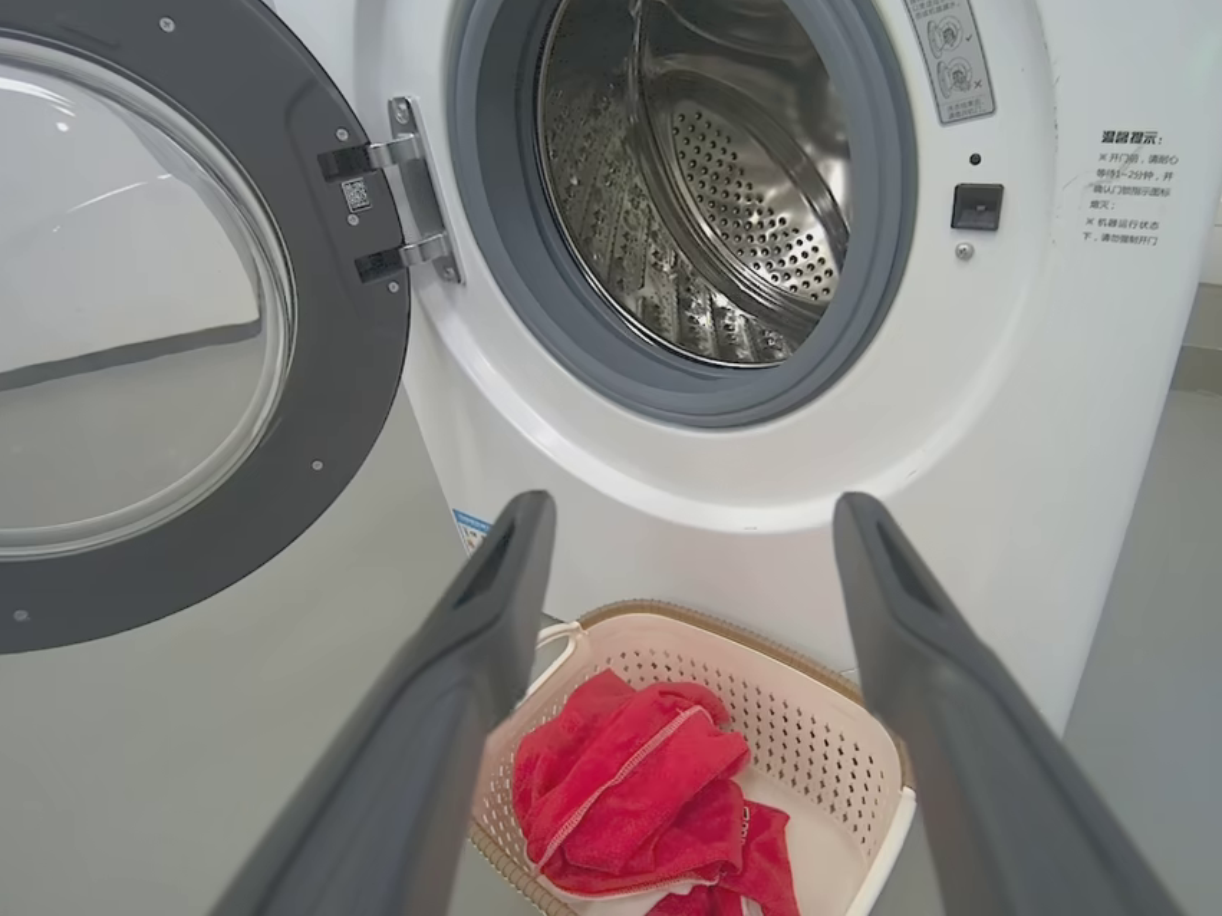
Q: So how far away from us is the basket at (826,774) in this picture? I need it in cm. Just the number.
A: 50
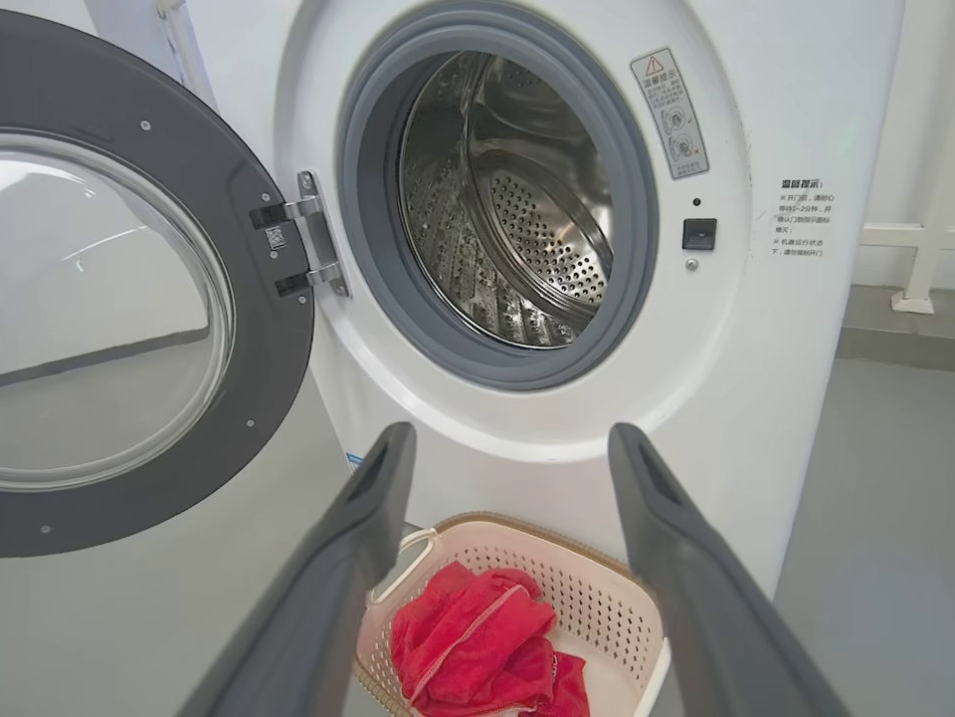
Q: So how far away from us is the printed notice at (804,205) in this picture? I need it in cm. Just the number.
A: 28
